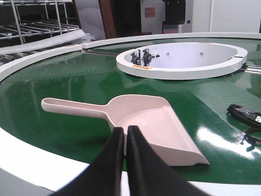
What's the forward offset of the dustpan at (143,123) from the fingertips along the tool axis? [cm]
29.1
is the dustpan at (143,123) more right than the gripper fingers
yes
